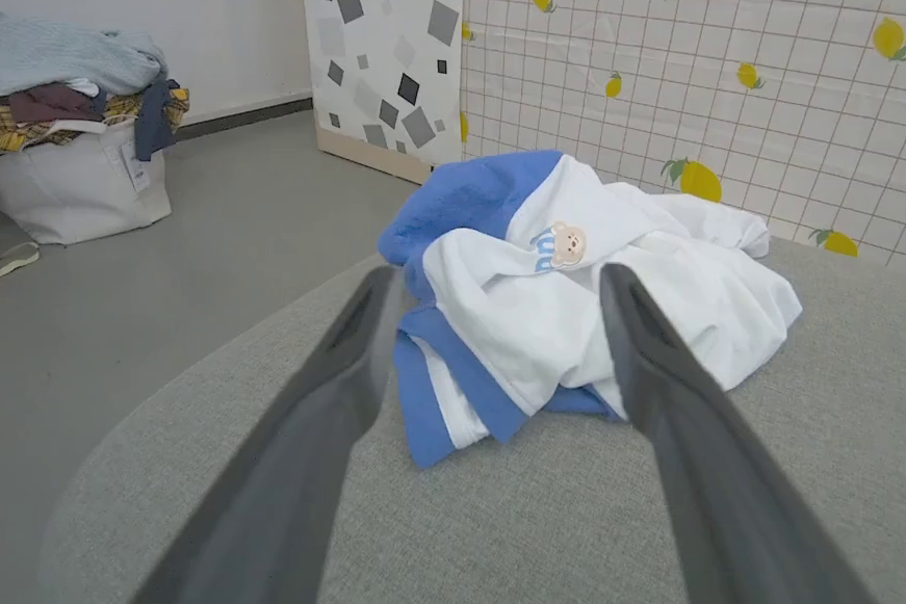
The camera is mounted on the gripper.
Q: Planning a pinch grasp on the laundry bag: how wide is it?
1) 112 mm
2) 226 mm
A: 2
Q: From the camera, how far is the garment at (503,236)?
1) 311 mm
2) 185 mm
3) 66 mm
4) 110 mm
A: 1
